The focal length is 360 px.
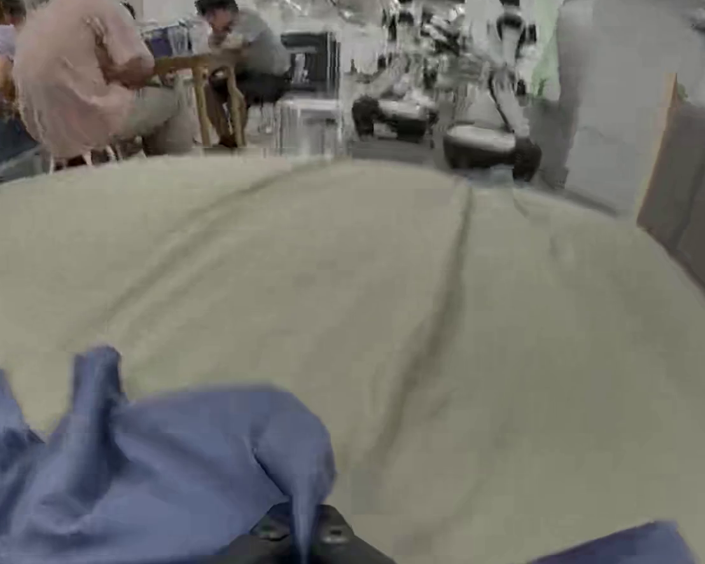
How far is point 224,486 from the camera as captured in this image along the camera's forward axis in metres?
0.131

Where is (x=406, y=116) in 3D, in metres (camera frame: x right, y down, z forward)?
(0.518, -1.536, 3.150)

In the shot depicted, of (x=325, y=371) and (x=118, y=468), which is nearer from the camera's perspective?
(x=118, y=468)

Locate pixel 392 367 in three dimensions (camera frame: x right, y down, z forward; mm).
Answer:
(30, 61, 255)

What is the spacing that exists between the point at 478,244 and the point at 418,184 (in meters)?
0.214

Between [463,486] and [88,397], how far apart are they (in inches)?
8.78

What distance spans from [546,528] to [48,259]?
0.553 m

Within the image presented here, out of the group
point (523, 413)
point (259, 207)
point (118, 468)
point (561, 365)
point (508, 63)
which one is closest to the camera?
point (118, 468)

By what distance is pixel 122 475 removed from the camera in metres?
0.133

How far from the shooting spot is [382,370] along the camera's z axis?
251 millimetres

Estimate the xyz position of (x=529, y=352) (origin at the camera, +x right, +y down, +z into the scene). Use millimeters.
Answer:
(153, 54, 286)

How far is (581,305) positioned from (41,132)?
1578 mm

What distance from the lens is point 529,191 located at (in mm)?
708

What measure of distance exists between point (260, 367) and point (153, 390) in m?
0.077

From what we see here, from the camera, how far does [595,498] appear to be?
17.7 cm

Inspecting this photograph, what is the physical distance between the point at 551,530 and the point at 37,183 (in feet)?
3.572

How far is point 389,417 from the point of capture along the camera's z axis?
0.218m

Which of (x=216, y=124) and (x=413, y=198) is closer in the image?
(x=413, y=198)

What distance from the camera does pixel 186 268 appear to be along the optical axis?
335mm

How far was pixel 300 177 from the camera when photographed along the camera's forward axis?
586 mm

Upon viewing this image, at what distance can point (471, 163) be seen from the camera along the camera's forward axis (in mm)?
2462

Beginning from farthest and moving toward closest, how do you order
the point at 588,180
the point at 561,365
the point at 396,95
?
the point at 396,95 → the point at 588,180 → the point at 561,365

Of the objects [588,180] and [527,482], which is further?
[588,180]
